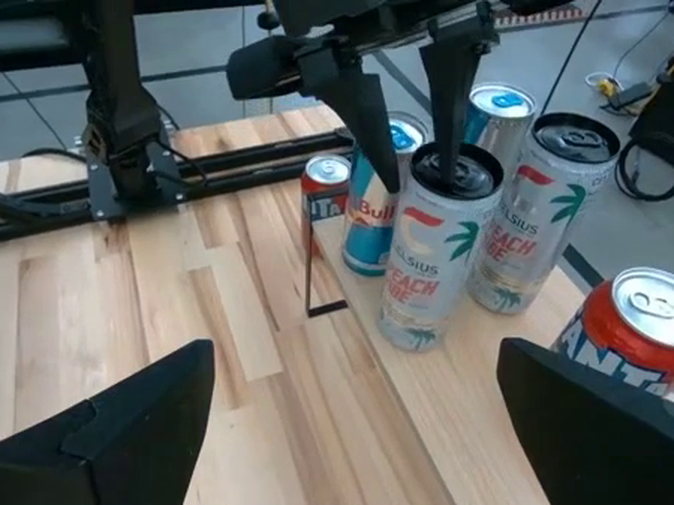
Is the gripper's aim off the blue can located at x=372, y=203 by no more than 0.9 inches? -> No
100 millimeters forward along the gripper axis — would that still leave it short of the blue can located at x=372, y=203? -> Yes
